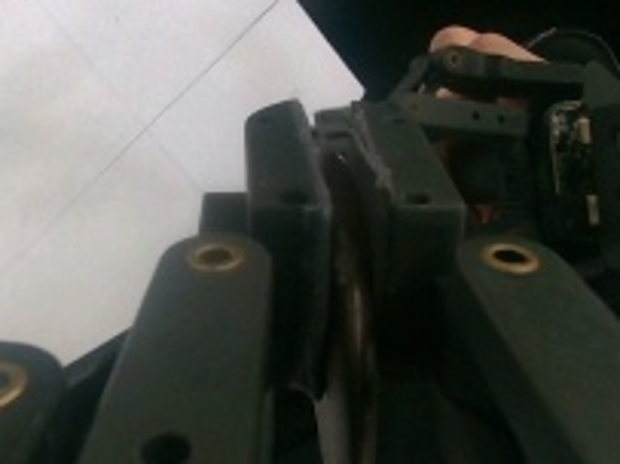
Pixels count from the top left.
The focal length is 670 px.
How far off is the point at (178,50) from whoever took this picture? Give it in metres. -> It's 0.390 m away.
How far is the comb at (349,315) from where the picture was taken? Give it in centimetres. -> 9.1 cm or so.
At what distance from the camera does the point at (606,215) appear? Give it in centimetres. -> Depth: 23.1 cm.
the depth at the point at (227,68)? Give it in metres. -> Roughly 0.424 m from the viewpoint.
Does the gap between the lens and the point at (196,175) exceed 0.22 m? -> yes
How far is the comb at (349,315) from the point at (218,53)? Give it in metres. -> It comes to 0.361 m.
